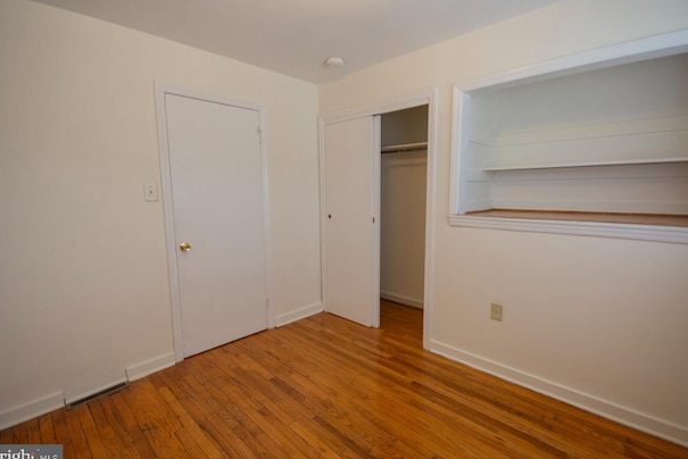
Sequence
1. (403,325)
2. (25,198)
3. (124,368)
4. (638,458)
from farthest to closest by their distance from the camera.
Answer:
1. (403,325)
2. (124,368)
3. (25,198)
4. (638,458)

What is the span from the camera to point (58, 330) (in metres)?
1.97

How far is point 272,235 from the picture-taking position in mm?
2972

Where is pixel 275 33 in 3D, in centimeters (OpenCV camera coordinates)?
(-46, -133, 215)

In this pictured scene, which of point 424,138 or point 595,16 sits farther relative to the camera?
point 424,138

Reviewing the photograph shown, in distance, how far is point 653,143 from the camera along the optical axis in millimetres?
2024

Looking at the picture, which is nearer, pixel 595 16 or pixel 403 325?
pixel 595 16

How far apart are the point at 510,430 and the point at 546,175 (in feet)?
5.98

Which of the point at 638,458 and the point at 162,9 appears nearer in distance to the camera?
the point at 638,458

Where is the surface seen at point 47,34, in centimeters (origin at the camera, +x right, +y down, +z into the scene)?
(-169, -111, 182)

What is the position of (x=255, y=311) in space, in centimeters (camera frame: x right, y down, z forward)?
(-81, 75, 291)

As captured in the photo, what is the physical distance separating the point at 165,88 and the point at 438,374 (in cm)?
280

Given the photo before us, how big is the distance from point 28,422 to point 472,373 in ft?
9.08

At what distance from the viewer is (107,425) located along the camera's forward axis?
1814 mm

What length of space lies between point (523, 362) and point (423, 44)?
2.35 m

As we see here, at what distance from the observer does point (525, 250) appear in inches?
80.3

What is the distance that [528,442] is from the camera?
1633mm

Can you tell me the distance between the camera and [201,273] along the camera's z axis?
253 cm

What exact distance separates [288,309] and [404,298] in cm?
135

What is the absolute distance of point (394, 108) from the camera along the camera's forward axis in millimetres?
2608

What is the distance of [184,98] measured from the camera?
2.36 meters

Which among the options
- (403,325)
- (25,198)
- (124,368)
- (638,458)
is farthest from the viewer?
(403,325)

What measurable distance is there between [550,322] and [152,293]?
2708 mm
